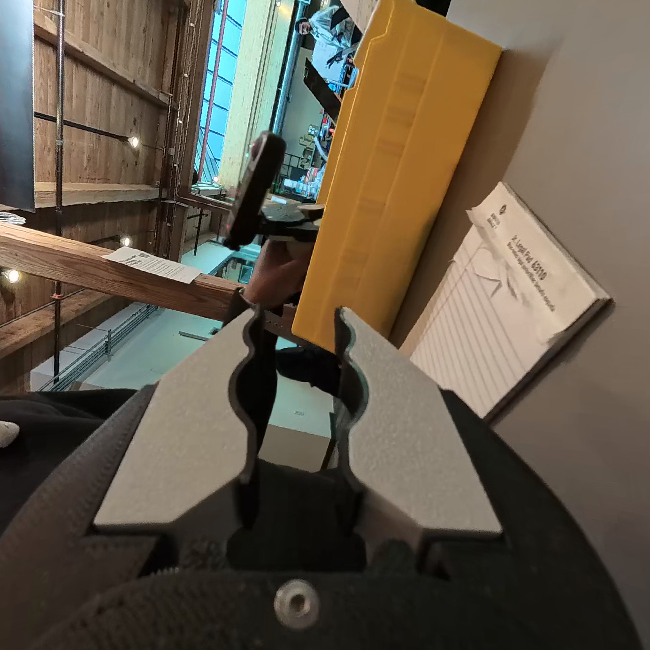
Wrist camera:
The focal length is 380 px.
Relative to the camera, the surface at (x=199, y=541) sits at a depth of 57 mm.
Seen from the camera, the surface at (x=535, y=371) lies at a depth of 180 mm.
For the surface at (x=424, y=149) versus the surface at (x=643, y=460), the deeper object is the surface at (x=424, y=149).
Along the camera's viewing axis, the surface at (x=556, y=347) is 171 mm out.
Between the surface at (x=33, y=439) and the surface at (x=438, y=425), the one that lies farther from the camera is the surface at (x=33, y=439).
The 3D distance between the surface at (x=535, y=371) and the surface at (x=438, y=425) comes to 120 mm.
